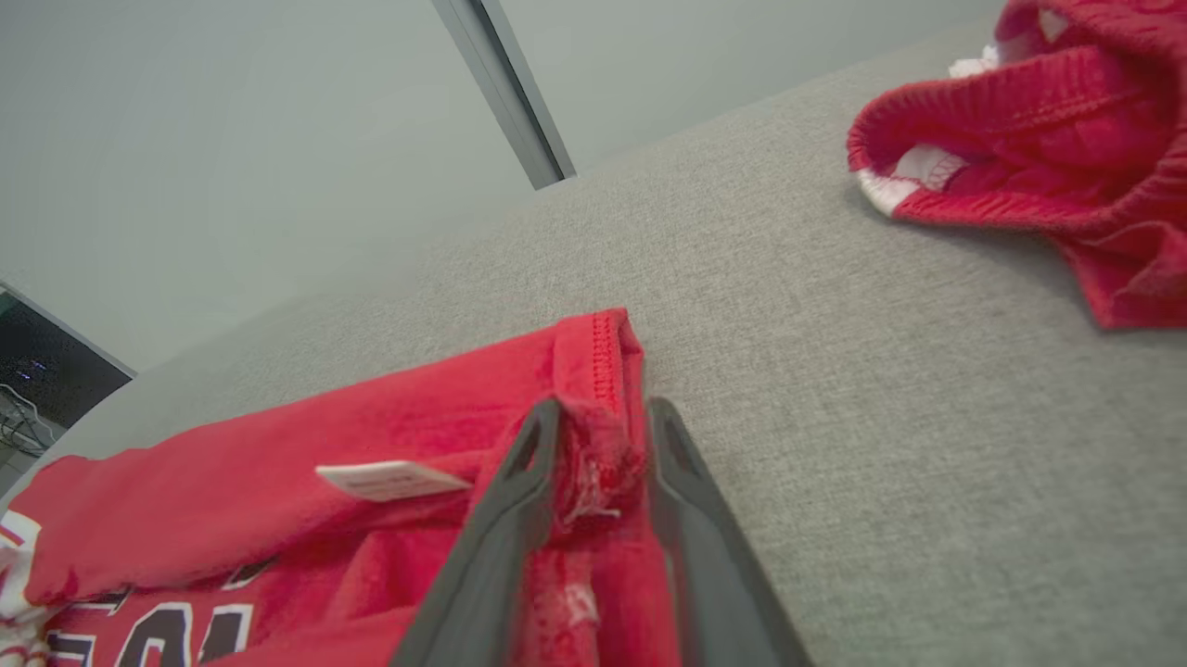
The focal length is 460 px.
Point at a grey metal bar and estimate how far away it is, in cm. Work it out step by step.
Location: (505, 93)
Endpoints: (486, 98), (530, 73)
Apparent size = sqrt((530 - 486)^2 + (98 - 73)^2) = 51 px
Actual size: about 6.6 cm
Depth = focal length * actual size / apparent size = 460 * 6.6 / 51 = 59.5 cm
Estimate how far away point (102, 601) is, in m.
0.173
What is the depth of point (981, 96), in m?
0.120
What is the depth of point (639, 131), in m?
0.603
